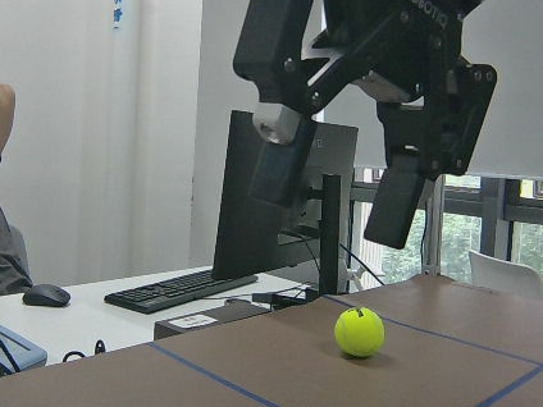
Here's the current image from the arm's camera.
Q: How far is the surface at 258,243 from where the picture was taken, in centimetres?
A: 118.8 cm
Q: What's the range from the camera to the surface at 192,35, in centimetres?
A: 246.6 cm
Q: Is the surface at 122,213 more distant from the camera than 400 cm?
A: no
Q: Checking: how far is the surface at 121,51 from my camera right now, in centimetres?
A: 258.5 cm
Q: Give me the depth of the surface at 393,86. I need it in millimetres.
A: 270 mm
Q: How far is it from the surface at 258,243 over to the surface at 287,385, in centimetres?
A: 47.5 cm
